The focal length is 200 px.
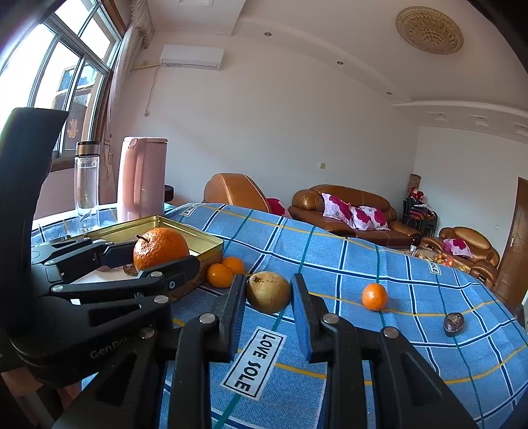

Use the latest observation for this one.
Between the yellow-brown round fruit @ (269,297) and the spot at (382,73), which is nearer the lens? the yellow-brown round fruit @ (269,297)
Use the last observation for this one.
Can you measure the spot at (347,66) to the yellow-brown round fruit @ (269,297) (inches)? 139.0 inches
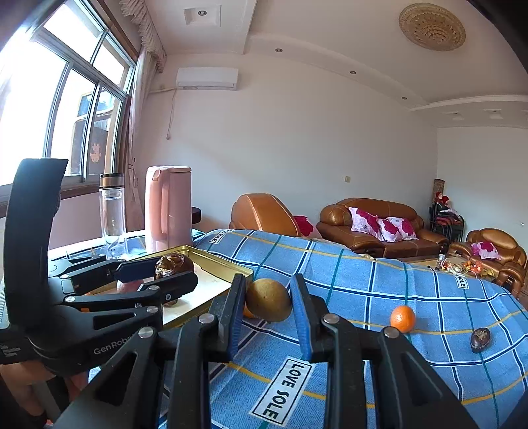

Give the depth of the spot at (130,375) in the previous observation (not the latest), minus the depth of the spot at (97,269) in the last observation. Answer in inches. -3.1 inches
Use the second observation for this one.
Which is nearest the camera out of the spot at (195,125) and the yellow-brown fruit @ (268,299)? the yellow-brown fruit @ (268,299)
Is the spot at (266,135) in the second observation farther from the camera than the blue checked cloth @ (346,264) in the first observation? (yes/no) yes
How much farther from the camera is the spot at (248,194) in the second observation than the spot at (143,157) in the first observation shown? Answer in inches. 49.7 inches
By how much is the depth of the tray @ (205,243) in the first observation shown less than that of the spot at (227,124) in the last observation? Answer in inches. 76.9 inches
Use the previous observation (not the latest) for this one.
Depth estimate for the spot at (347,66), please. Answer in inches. 87.0 inches
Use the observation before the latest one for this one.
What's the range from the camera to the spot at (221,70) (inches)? 77.8 inches
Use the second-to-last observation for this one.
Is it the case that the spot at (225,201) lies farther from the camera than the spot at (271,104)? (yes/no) no
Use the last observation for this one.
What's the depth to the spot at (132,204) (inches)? 77.7 inches
